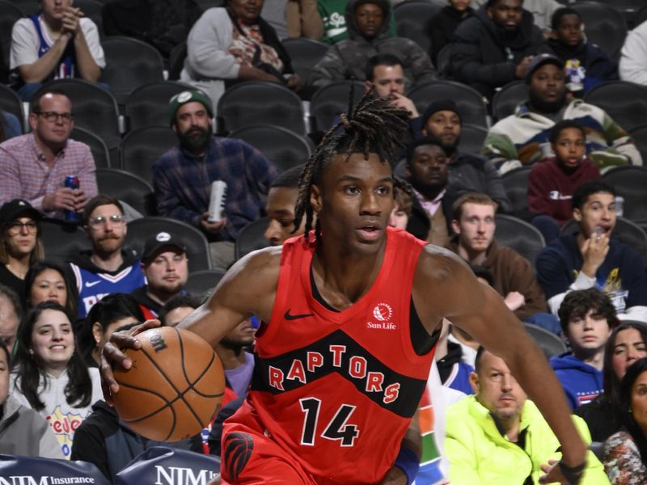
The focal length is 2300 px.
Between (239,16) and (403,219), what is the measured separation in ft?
18.5

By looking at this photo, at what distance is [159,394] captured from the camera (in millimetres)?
6461

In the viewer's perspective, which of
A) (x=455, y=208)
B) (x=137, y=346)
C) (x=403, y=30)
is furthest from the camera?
(x=403, y=30)

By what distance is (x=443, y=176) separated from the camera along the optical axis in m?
15.6

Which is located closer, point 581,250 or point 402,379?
point 402,379

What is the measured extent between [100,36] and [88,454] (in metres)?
10.3

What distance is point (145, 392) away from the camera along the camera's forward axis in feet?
21.1

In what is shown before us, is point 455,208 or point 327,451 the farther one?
point 455,208

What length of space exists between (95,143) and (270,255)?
9.93 metres

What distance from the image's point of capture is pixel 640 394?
32.9 ft

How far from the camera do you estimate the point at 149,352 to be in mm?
6441

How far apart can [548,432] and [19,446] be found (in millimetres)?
2461

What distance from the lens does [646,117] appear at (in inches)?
768

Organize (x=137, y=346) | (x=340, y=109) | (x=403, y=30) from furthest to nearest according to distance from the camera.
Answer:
(x=403, y=30), (x=340, y=109), (x=137, y=346)

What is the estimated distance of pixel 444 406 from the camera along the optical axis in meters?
9.95

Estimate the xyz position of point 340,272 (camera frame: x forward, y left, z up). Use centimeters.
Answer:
(671, -5, -9)

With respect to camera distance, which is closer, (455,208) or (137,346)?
(137,346)

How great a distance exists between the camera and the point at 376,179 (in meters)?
6.50

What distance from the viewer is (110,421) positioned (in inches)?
397

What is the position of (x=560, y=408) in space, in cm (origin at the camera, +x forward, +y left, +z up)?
(665, -69, -48)

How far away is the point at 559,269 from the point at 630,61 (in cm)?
619

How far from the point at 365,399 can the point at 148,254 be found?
691cm

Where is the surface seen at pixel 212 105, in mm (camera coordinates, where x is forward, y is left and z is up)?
(18297, 886, 1092)
